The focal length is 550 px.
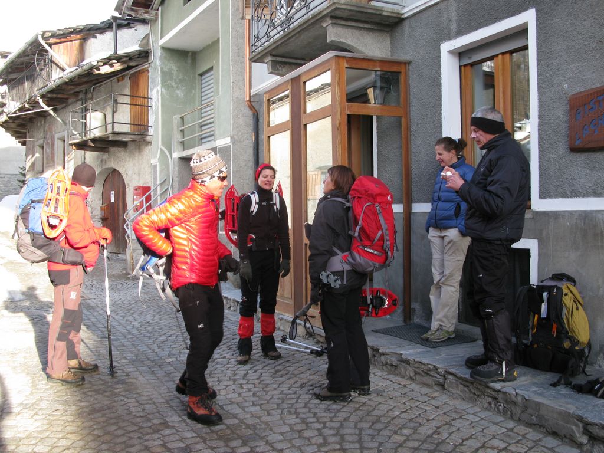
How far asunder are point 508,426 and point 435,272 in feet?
6.40

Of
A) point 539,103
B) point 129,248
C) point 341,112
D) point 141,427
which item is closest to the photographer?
point 141,427

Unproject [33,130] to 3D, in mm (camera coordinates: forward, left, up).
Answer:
(25000, 12266, 4403)

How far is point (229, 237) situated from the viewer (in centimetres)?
805

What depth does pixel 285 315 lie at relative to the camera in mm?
7312

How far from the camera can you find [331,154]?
626cm

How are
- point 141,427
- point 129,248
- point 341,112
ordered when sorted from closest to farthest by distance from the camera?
point 141,427 < point 341,112 < point 129,248

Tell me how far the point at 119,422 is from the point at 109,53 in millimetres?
15760

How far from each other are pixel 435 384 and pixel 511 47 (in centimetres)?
333

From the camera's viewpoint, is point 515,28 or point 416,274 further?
point 416,274

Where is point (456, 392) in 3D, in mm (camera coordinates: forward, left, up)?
(4375, -1237, -1327)

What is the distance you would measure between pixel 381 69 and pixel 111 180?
557 inches

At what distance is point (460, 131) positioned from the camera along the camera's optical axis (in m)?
5.91

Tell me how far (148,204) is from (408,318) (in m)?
9.34

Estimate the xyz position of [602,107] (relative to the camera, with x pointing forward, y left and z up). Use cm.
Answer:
(432, -237, 94)

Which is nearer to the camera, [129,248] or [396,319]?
[396,319]

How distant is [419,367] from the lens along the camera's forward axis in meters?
4.76

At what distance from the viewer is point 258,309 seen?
25.2ft

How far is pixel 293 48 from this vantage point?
7.80 m

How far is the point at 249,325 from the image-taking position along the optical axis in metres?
5.60

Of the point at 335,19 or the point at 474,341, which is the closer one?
the point at 474,341

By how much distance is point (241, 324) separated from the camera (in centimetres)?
561

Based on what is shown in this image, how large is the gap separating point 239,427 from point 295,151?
12.8ft
